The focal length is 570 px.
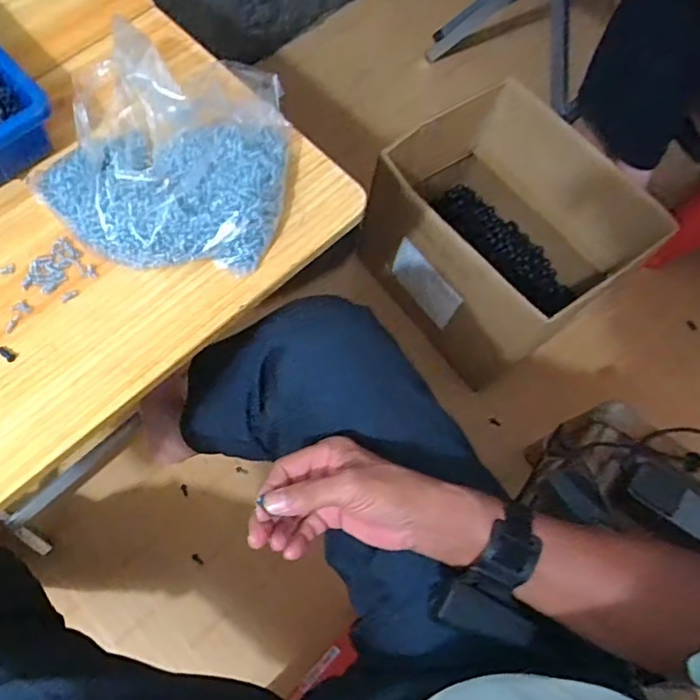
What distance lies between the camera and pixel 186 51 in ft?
1.874

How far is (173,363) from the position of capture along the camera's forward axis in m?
0.448

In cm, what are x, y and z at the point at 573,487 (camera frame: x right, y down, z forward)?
(29.0, 18.4, 78.3)

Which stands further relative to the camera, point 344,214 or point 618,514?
point 618,514

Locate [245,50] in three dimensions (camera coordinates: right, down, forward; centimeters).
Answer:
(-22.6, -62.6, 121.4)

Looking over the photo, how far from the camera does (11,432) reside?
0.408m

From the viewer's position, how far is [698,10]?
91.6 cm

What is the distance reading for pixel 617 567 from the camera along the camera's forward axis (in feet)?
1.364

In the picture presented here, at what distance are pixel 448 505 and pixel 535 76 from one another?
1131 millimetres

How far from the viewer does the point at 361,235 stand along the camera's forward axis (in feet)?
3.516

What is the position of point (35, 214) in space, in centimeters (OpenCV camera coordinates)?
(-27.9, -12.0, 47.8)

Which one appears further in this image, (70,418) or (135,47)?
(135,47)

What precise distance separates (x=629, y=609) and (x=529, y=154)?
30.34 inches

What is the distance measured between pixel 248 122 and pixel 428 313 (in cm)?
57.0

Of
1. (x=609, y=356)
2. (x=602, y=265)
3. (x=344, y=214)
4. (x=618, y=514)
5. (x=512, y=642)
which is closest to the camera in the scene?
(x=512, y=642)

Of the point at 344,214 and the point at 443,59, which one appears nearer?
the point at 344,214

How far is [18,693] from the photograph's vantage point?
0.436 m

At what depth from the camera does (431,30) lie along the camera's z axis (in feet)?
4.329

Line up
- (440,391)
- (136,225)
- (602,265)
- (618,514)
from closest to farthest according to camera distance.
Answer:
(136,225), (618,514), (602,265), (440,391)

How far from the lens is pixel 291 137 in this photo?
21.42 inches

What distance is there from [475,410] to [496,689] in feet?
2.403

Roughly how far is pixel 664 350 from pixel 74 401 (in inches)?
44.79

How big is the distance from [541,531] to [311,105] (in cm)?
114.8
